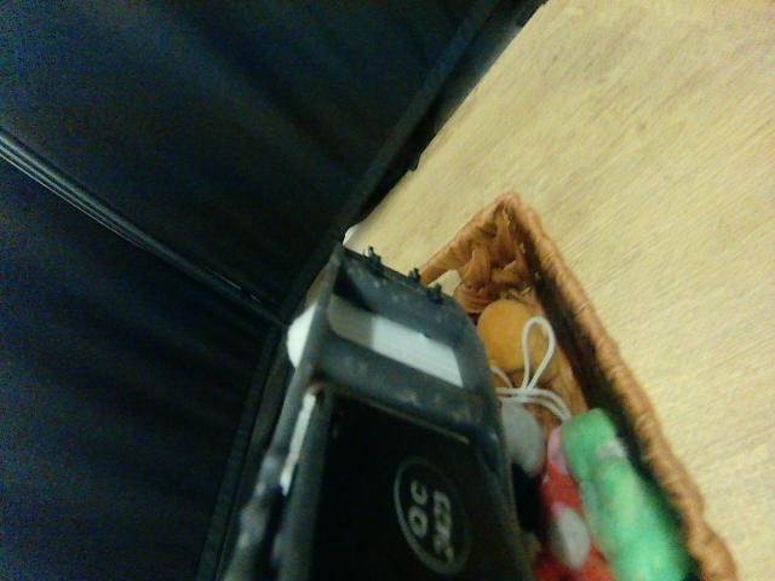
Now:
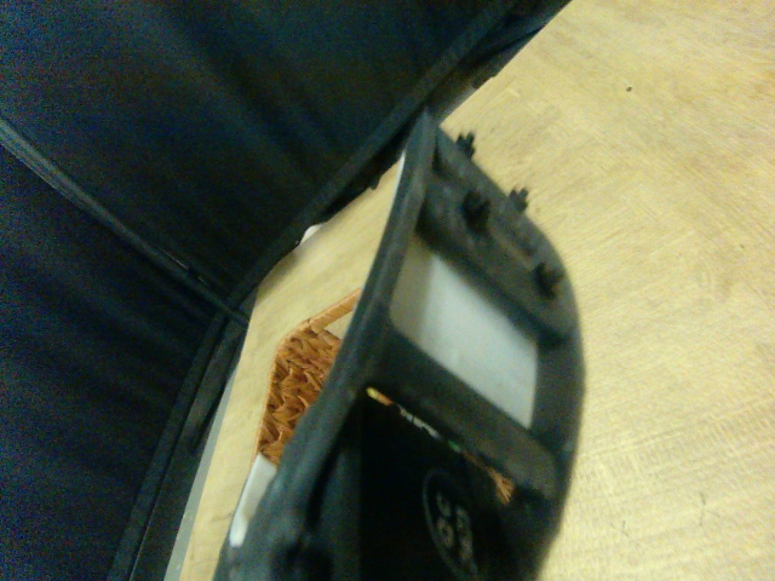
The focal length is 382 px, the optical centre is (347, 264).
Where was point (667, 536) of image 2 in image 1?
out of view
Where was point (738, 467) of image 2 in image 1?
out of view
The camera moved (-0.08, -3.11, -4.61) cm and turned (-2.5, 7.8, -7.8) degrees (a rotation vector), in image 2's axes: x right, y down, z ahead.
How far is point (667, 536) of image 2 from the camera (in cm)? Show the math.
Same point in image 1: out of view, so can't triangulate
Estimated depth ≈ 16.8 cm
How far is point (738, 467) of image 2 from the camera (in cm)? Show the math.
Same point in image 1: out of view, so can't triangulate
Estimated depth ≈ 16.3 cm
